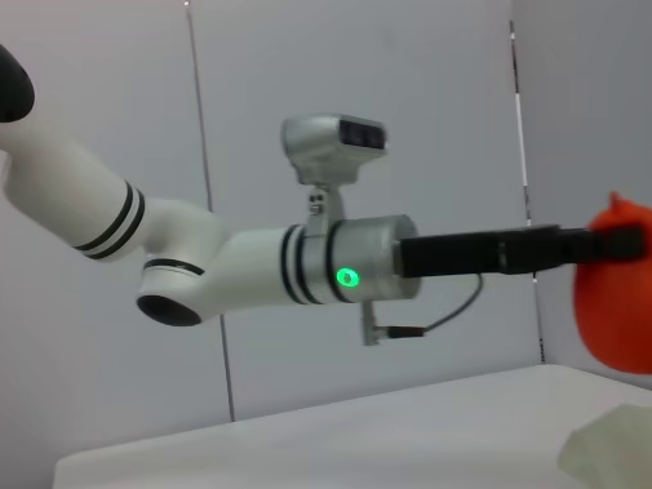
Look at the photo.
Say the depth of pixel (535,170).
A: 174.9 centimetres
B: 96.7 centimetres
B
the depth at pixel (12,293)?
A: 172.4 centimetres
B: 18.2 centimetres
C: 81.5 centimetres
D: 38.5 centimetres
C
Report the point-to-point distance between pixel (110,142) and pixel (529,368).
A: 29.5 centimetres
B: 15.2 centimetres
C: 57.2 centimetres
C
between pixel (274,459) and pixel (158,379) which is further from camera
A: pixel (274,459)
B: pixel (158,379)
B
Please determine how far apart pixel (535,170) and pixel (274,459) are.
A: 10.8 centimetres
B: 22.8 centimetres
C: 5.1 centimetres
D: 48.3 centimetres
D
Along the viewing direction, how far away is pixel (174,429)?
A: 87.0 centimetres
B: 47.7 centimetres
A
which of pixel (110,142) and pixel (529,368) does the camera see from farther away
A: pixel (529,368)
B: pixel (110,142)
A
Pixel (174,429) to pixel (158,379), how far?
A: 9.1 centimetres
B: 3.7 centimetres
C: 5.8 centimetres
C
